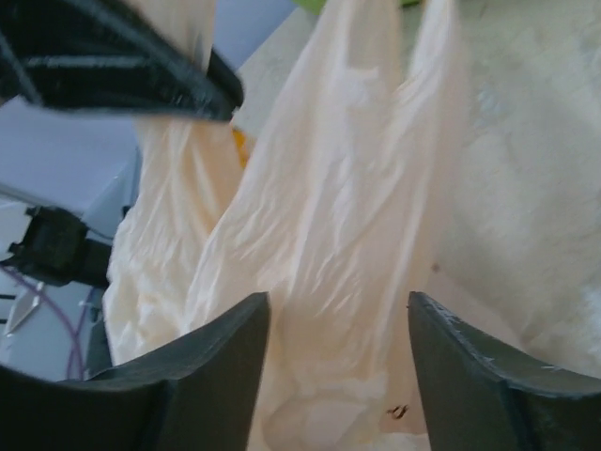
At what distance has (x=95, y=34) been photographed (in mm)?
161

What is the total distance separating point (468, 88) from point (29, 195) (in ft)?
2.805

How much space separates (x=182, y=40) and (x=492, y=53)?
242 millimetres

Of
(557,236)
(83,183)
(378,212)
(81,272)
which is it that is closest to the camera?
(378,212)

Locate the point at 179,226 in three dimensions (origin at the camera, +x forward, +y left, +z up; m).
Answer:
(0.195, 0.055, -0.001)

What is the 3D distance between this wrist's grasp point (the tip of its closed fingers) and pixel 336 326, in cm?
1.0

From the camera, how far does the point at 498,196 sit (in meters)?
0.252

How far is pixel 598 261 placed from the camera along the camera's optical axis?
197mm

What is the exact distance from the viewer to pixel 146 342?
0.640 ft

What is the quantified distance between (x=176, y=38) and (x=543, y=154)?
0.215 meters

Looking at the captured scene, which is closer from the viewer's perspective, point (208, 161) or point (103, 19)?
point (103, 19)

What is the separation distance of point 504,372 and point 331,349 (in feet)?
0.273

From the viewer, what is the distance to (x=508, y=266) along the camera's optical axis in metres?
0.230

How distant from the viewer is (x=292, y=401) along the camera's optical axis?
0.152 metres

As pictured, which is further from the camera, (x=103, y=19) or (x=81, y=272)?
(x=81, y=272)

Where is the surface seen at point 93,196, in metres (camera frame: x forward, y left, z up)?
(0.885, 0.424, 0.059)

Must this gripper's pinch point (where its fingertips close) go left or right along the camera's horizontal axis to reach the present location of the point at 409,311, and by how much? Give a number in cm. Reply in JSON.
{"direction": "right", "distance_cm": 2.6}

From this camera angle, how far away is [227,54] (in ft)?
2.240

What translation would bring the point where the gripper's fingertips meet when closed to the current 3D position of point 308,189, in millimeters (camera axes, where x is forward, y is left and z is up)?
(13, 10, 42)

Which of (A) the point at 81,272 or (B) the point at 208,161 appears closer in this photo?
(B) the point at 208,161

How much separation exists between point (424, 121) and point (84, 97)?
144 mm

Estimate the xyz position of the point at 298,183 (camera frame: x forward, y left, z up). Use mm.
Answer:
(162, 0, 16)

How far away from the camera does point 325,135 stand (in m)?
0.159

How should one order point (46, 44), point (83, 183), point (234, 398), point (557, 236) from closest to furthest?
point (234, 398) → point (46, 44) → point (557, 236) → point (83, 183)

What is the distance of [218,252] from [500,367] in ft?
0.377

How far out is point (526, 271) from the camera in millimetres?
222

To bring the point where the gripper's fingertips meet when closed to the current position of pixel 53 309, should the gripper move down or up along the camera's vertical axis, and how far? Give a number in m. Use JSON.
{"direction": "down", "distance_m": 0.128}
